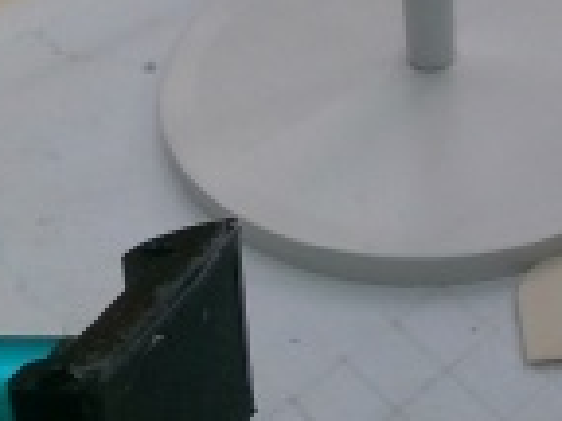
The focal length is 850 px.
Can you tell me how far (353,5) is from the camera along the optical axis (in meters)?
0.362

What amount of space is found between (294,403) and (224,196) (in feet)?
0.264

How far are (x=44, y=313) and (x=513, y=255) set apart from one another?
148 millimetres

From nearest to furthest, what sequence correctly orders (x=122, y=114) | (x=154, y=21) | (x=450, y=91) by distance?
(x=450, y=91)
(x=122, y=114)
(x=154, y=21)

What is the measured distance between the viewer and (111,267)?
29.4cm

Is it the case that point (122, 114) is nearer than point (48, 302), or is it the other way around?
point (48, 302)

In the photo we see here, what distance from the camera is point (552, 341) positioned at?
0.239 meters

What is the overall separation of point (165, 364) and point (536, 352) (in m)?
0.179

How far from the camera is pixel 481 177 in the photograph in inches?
11.03

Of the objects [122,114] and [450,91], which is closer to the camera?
[450,91]

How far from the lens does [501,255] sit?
0.844 feet

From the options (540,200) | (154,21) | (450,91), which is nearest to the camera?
(540,200)

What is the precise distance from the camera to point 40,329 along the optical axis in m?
0.280

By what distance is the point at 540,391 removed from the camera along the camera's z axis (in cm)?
23.1

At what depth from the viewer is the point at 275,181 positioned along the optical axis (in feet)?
0.968

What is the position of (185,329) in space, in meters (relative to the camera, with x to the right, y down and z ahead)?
(-0.009, 0.012, 0.087)

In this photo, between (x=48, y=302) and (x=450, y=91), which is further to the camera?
(x=450, y=91)

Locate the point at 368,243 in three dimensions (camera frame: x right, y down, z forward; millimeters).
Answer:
(28, 11, 268)

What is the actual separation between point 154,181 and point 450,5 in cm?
12.5

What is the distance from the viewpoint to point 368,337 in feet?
0.837

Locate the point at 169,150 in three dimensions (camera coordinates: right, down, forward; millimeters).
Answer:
(-38, -21, 315)

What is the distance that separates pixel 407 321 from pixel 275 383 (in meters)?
0.044

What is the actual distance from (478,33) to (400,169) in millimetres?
85
